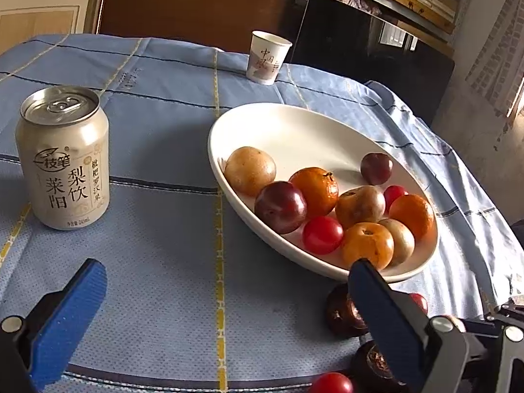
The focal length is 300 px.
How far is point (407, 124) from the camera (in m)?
0.559
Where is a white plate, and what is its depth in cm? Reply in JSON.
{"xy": [299, 138], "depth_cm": 36.5}
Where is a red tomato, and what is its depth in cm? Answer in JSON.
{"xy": [323, 232], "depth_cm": 21.2}
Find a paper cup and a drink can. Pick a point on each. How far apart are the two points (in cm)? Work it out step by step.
Paper cup: at (269, 49), depth ~ 46.8 cm
Drink can: at (62, 127), depth ~ 15.0 cm
Gap across the image ~ 25.4 cm
Depth gap = 46.8 - 15.0 = 31.8 cm
Distance = sqrt(gap across the image**2 + depth gap**2) = sqrt(25.4**2 + 31.8**2) = 40.7 cm
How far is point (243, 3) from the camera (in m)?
1.129
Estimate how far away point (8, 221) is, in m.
0.184
